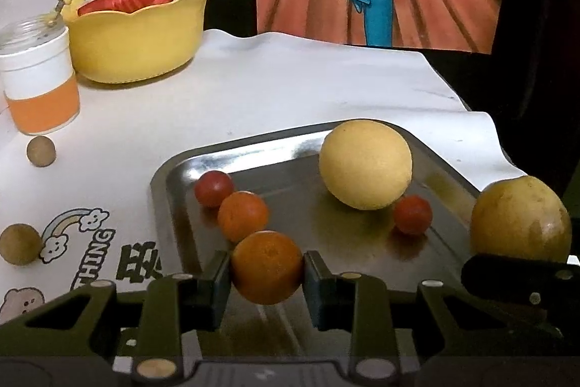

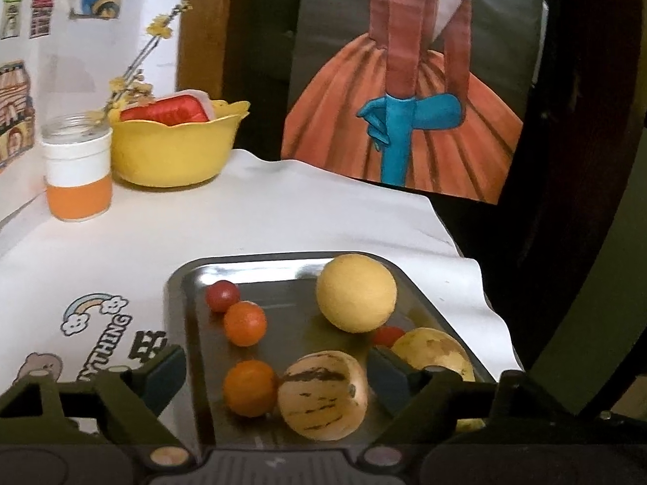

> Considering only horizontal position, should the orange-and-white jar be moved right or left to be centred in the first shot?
right
